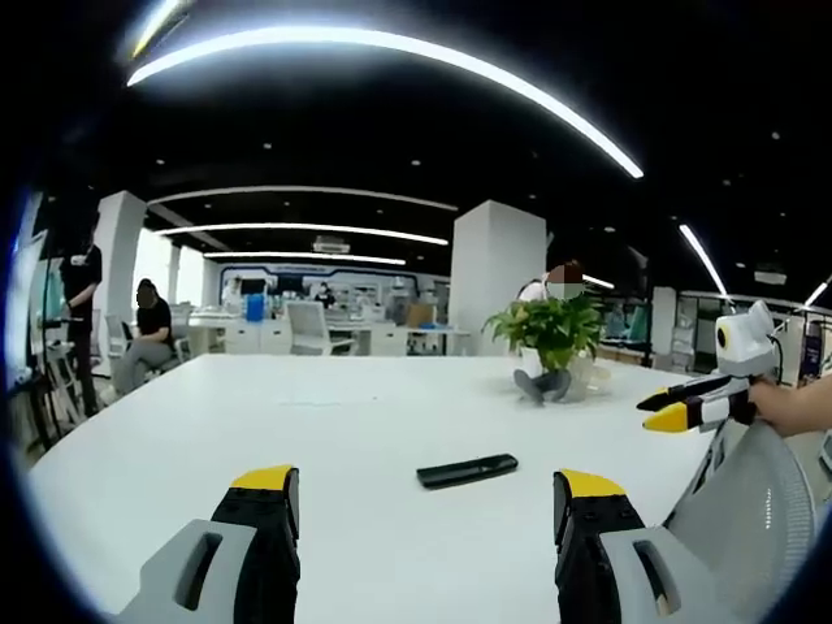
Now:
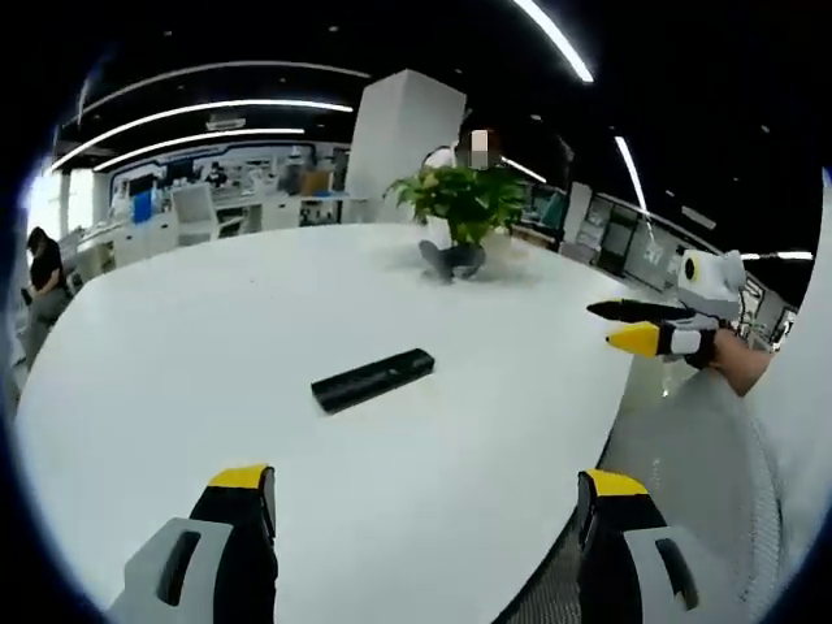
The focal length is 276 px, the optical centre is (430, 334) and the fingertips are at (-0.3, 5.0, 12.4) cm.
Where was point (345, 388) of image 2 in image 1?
[443, 475]
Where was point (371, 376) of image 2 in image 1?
[466, 469]
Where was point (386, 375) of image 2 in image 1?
[478, 469]
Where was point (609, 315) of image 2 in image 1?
[657, 407]
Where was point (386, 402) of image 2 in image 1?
[476, 490]
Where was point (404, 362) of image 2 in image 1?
[494, 462]
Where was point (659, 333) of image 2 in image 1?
[687, 410]
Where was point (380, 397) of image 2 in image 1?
[471, 484]
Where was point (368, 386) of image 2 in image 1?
[462, 476]
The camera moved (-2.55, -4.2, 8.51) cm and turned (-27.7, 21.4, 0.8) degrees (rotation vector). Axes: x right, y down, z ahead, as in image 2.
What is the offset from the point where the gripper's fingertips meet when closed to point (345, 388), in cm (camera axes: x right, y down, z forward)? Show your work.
Same point in image 1: (443, 475)
Lens distortion: too large to triangulate
Estimated depth ≈ 27.4 cm
Right of the camera ≈ -8.9 cm
Down from the camera ≈ 5.6 cm
Offset = (right, down, depth) - fingertips = (-8.9, 5.6, 27.4) - (-0.3, 5.0, 12.4) = (-8.6, 0.6, 15.0) cm
Is that point where the fingertips would close? no
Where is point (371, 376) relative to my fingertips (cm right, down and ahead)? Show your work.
Same point in image 1: (466, 469)
Lens distortion: too large to triangulate
Estimated depth ≈ 29.6 cm
Right of the camera ≈ -6.5 cm
Down from the camera ≈ 4.6 cm
Offset = (right, down, depth) - fingertips = (-6.5, 4.6, 29.6) - (-0.3, 5.0, 12.4) = (-6.2, -0.4, 17.2) cm
Is that point where the fingertips would close? no
